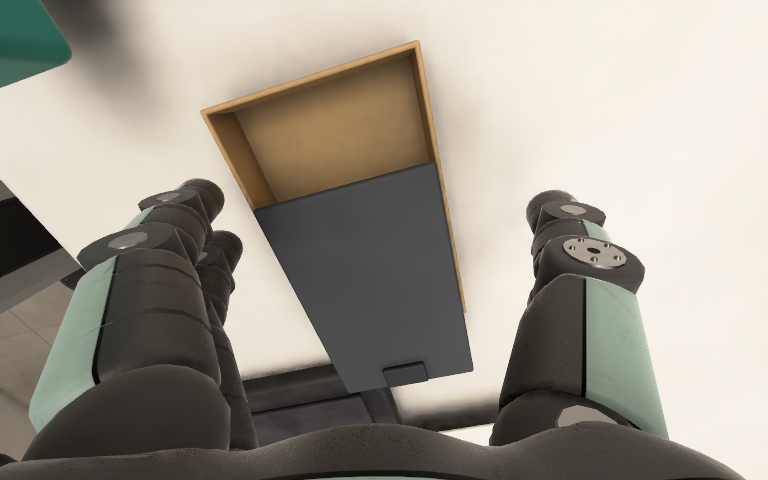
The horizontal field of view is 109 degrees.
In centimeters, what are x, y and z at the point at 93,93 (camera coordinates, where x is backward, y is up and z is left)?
(-17.4, 9.2, 18.2)

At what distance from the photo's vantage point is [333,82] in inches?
6.68

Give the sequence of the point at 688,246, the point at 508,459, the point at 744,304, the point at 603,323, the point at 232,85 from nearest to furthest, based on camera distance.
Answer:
1. the point at 508,459
2. the point at 603,323
3. the point at 232,85
4. the point at 688,246
5. the point at 744,304

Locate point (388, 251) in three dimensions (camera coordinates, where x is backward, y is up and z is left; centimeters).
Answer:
(-18.2, -0.7, -0.3)

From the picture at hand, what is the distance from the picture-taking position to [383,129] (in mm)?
182

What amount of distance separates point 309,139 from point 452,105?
96 mm

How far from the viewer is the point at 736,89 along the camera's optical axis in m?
0.175

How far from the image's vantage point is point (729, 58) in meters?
0.168

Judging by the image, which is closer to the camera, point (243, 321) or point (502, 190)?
point (502, 190)

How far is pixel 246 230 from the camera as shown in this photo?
21.9cm

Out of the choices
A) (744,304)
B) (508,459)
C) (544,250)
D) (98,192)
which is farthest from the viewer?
(744,304)

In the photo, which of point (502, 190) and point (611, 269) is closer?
point (611, 269)

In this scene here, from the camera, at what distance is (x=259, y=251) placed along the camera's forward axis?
0.228 meters

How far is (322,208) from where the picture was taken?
0.167 metres

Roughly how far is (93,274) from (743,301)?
1.463ft

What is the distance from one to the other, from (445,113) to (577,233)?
0.381 ft

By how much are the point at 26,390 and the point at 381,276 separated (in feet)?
7.861

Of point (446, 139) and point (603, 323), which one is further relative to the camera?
point (446, 139)

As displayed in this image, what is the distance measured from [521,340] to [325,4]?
0.190 metres

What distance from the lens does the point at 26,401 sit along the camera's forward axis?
150.7 cm

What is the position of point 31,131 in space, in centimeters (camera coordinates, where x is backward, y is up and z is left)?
(-18.4, 7.2, 23.4)

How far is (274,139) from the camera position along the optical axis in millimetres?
185

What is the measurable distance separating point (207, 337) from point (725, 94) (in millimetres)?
303
